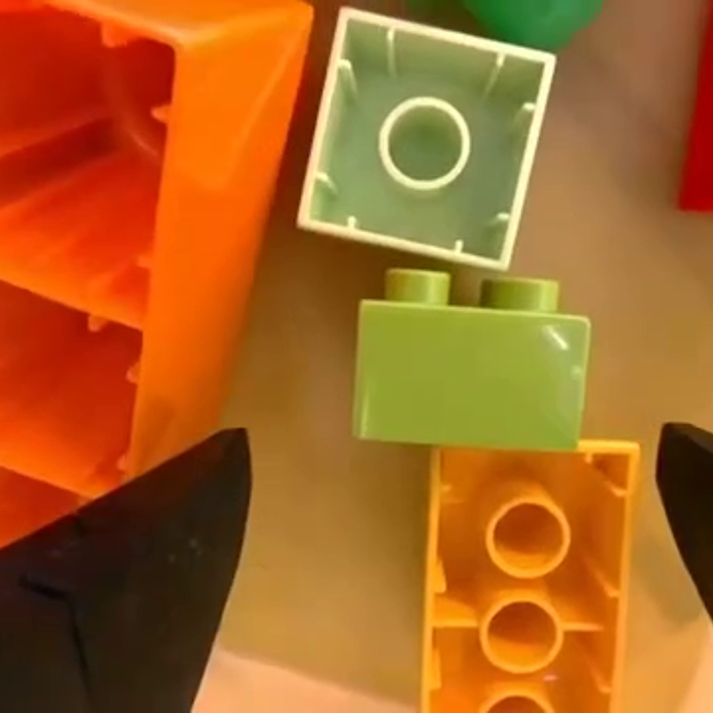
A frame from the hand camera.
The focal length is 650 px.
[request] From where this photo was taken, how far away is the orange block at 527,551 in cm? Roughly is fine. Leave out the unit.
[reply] 10
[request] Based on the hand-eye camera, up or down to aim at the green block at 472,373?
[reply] up
